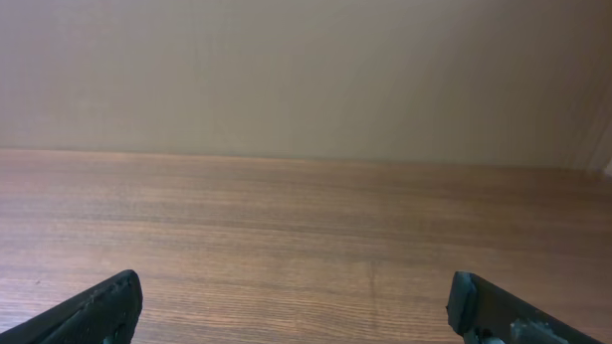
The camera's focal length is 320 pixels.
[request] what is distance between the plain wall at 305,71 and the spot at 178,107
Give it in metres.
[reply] About 0.250 m.
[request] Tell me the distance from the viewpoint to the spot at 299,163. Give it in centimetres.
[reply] About 61.6 cm.
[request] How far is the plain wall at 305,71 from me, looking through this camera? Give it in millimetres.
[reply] About 564 mm.
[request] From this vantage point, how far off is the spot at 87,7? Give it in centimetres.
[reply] About 53.6 cm.
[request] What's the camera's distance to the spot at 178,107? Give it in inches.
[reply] About 23.9 in.
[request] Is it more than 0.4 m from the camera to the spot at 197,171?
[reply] Yes.
